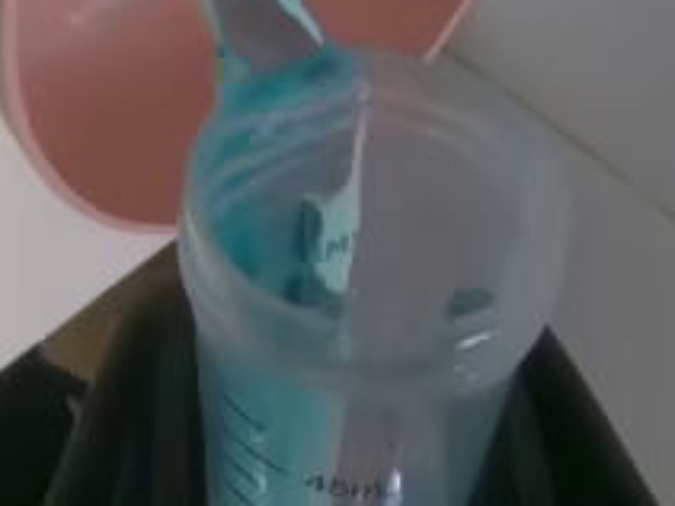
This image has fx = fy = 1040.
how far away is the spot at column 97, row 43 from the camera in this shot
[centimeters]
26.2 cm
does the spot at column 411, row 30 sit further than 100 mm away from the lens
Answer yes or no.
yes
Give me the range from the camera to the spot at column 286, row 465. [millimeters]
106 mm
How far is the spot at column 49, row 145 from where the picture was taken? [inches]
8.7 in
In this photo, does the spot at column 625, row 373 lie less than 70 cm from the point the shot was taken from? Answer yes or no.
yes
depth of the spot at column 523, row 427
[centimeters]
10.1 cm
